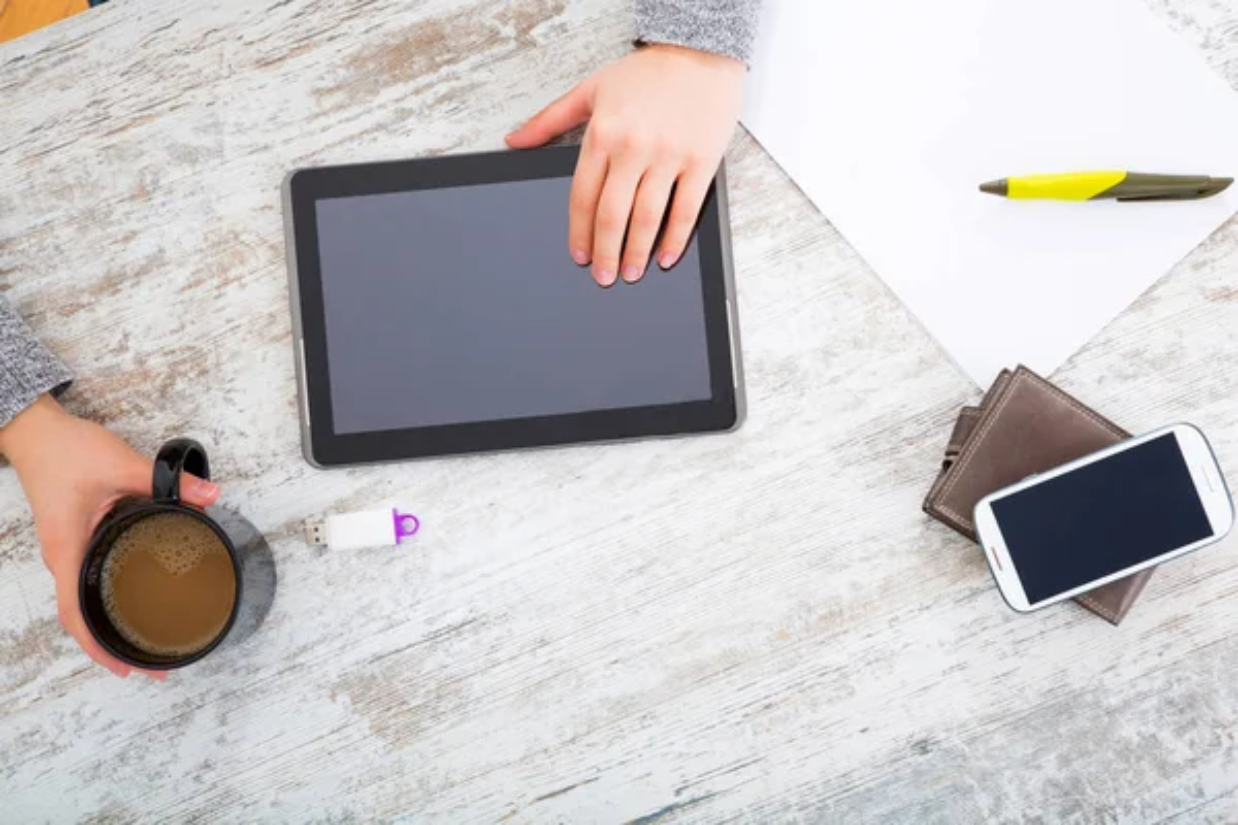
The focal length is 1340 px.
### Along the viewing direction, how far away is the yellow pen?
(A) 114 cm
(B) 75 cm
(B)

### Along the viewing direction, how far away is the brown leather wallet?
(A) 75 cm
(B) 40 cm
(A)

### Along the viewing direction, how far away is the tablet?
(A) 507 cm
(B) 76 cm
(C) 269 cm
(D) 143 cm
(B)

### Along the viewing direction, how far away is the black coffee mug at column 157, row 506?
(A) 69 cm
(B) 43 cm
(C) 26 cm
(A)

### Along the viewing direction, how far away is the white usb drive at column 364, row 529?
(A) 78 cm
(B) 18 cm
(C) 160 cm
(D) 38 cm
(A)

### Along the viewing direction, how far away is the white smartphone?
(A) 72 cm
(B) 35 cm
(A)

